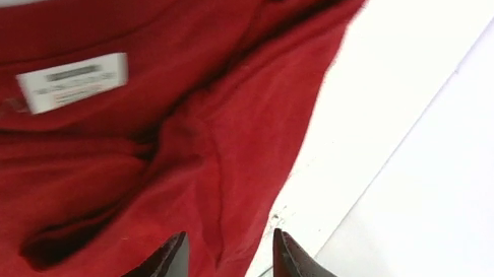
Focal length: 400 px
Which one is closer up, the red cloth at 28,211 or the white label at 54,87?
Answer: The white label.
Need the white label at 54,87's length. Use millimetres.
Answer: 31 millimetres.
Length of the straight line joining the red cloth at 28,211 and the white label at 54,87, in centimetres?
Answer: 4.9 centimetres.
